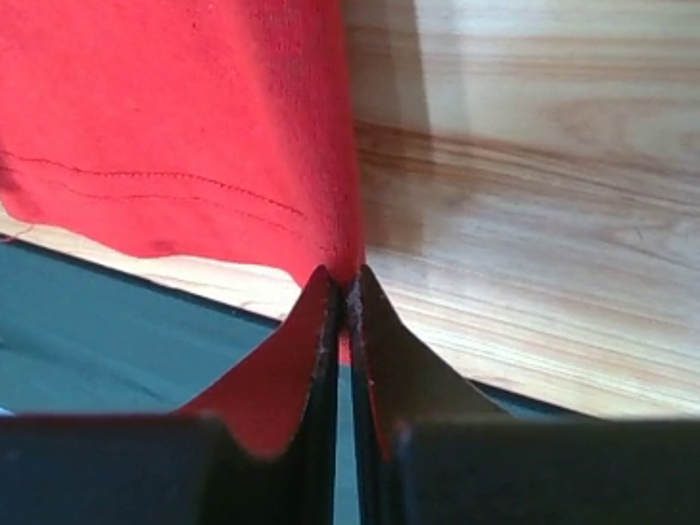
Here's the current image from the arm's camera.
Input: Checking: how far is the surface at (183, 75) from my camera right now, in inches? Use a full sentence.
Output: From where the picture was taken, the surface at (183, 75) is about 5.7in away.
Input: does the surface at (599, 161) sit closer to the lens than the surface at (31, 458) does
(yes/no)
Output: no
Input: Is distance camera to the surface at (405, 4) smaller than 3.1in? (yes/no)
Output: no
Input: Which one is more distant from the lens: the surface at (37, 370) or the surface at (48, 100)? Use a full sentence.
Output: Between the surface at (37, 370) and the surface at (48, 100), the greater distance from the camera belongs to the surface at (37, 370).
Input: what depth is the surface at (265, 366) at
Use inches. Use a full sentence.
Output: The range from the camera to the surface at (265, 366) is 3.7in.
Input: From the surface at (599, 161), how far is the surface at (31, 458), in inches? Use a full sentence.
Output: Between the surface at (599, 161) and the surface at (31, 458), the distance is 4.2in.
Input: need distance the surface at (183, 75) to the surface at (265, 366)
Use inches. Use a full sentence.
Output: The actual distance between the surface at (183, 75) and the surface at (265, 366) is close to 2.9in.
